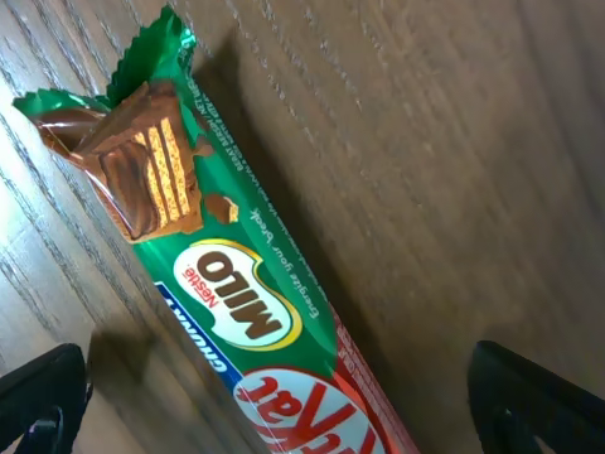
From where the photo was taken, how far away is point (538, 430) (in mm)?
75

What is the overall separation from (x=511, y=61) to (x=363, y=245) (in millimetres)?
55

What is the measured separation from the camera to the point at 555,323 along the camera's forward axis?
0.112 m

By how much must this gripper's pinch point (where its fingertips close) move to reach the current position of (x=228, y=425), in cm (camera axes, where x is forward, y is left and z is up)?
(1.0, 1.2, -1.7)

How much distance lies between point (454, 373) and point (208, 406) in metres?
0.065

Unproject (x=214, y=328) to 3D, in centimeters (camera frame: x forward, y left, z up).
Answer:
(8.1, 1.8, -2.0)

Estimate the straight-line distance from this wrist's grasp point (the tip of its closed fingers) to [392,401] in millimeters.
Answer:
36

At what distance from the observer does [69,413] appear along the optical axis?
0.084 metres

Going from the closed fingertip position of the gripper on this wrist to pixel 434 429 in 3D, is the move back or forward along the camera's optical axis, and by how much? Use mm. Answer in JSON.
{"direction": "forward", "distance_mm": 18}

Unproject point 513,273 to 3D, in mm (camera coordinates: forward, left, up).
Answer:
(108, -53, -12)

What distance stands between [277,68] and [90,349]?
82 millimetres

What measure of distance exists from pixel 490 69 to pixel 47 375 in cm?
11.7

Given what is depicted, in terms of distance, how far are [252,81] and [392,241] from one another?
51 mm

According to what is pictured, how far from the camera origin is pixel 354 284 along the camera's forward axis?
0.103 m

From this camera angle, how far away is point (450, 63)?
0.098 metres

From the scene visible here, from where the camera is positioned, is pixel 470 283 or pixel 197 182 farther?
pixel 470 283

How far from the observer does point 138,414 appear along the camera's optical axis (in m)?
0.102

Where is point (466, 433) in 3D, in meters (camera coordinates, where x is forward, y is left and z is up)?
(0.114, -0.044, -0.056)

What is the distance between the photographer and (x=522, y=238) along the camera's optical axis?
10.7 cm

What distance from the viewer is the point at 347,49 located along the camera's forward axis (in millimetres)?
94

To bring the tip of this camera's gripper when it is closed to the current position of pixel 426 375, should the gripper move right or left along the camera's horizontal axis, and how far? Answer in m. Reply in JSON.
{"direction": "right", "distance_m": 0.040}

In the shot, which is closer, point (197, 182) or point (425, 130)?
point (197, 182)

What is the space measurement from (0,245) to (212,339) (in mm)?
57

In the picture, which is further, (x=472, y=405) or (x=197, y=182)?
(x=472, y=405)

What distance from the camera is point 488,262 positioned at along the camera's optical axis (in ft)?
0.351
